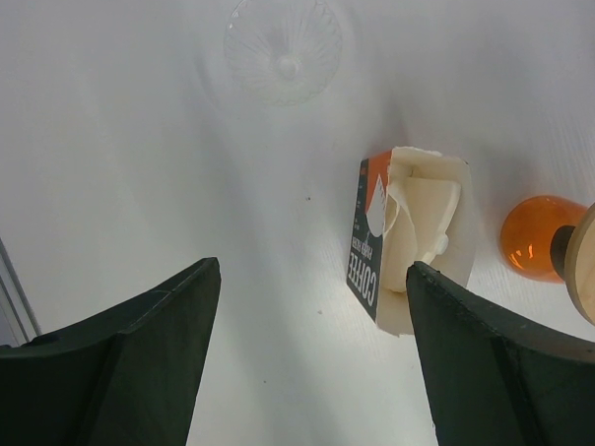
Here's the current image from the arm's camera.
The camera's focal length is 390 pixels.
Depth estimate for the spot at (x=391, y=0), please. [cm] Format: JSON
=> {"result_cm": 37.9}
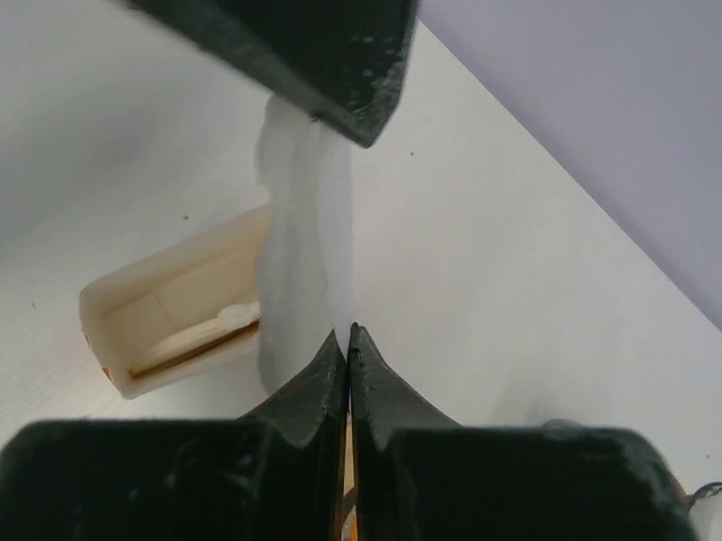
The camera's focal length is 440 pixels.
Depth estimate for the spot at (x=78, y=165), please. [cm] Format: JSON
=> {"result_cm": 33.5}
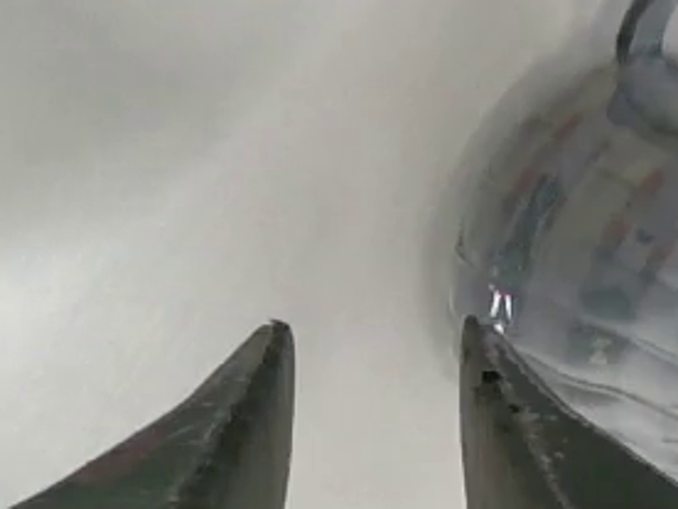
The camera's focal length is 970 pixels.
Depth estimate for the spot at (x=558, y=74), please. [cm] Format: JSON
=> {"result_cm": 23.4}
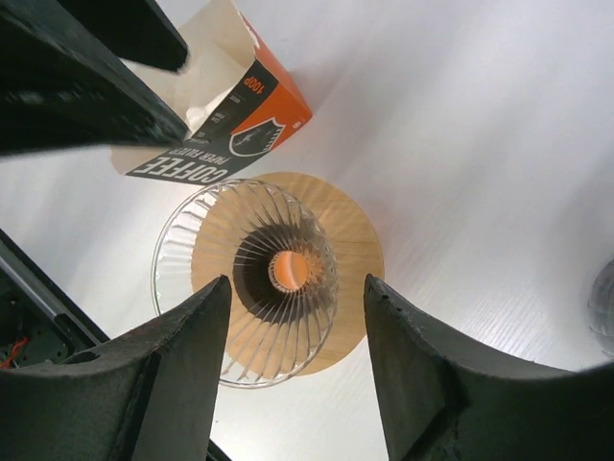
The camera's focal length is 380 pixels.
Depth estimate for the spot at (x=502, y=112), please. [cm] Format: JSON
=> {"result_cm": 31.3}
